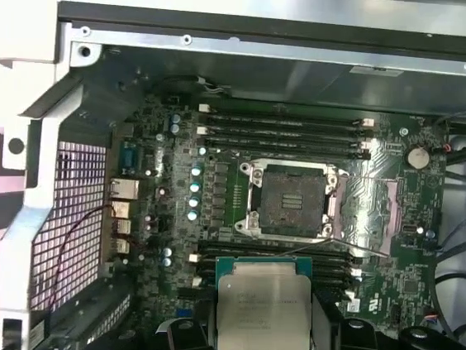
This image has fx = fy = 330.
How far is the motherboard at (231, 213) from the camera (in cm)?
30.4
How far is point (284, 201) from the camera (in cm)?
30.8
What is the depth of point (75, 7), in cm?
15.7
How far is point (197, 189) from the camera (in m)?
0.30
